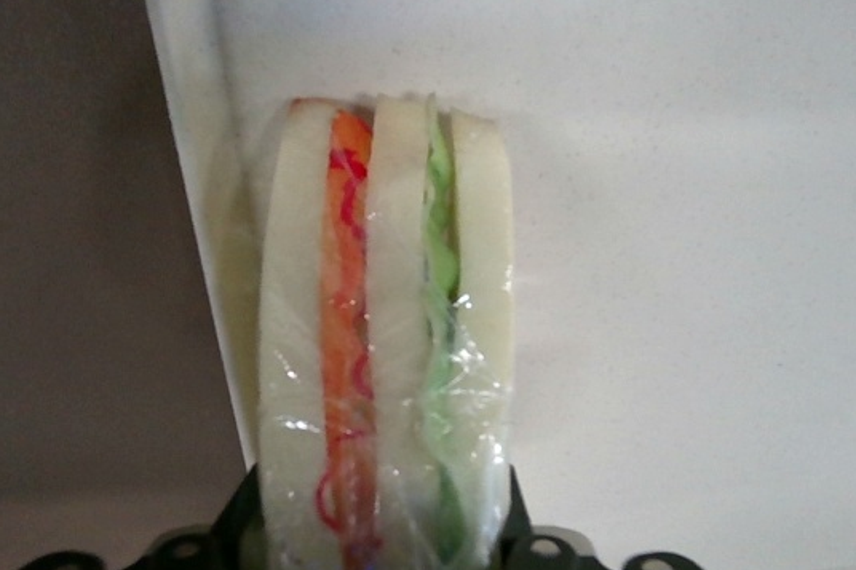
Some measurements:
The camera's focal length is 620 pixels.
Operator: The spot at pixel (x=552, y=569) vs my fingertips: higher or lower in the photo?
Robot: Lower
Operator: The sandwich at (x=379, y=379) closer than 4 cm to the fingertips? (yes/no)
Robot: No
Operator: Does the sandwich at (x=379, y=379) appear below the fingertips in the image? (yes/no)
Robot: No
